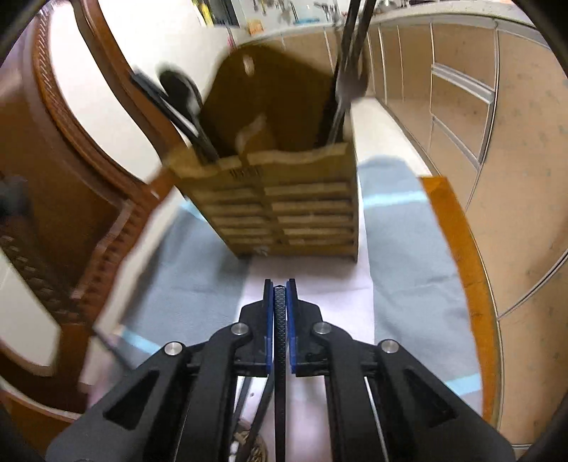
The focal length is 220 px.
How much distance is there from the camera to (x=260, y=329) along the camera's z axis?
0.255 ft

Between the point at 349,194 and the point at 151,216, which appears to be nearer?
the point at 349,194

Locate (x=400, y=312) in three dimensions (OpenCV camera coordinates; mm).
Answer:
(100, 68, 154)

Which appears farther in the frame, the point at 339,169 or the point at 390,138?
the point at 390,138

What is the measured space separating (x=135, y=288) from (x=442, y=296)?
34.5 cm

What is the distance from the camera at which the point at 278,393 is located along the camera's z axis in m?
0.095

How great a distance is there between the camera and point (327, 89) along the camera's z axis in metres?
0.138

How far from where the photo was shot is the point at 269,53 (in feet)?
0.411

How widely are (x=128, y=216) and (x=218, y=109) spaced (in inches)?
6.45

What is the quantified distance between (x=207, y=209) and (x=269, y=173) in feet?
0.256

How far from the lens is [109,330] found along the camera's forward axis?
0.603 feet

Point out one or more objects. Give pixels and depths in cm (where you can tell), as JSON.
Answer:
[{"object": "slatted wooden utensil holder", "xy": [284, 209], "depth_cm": 17.2}, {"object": "black textured chopstick", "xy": [280, 341]}, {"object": "white paper", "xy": [309, 284], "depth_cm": 20.3}]

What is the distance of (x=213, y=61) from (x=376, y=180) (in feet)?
4.686

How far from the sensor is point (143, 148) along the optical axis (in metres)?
0.674

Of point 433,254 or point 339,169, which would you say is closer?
point 339,169

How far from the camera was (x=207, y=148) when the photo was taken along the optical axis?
18.4cm

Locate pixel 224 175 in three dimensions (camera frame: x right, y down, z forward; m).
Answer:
(-0.041, -0.040, 0.151)

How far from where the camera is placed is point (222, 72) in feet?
0.464
